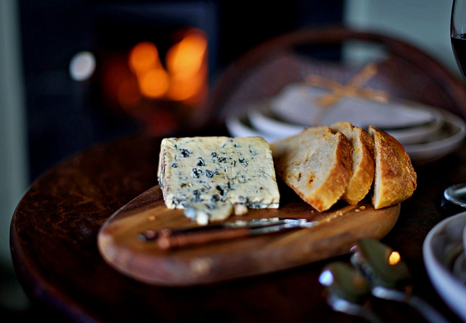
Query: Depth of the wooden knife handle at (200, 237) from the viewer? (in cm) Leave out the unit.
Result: 61.0
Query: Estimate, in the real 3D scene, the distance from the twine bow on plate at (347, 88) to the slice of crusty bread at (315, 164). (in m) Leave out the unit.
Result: 0.341
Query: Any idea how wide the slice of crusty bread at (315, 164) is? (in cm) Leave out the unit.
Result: 7.9
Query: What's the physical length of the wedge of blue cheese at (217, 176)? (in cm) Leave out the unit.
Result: 12.2
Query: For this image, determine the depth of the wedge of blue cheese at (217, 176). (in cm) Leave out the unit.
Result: 69.8
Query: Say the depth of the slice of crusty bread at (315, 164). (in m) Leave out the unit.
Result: 0.723
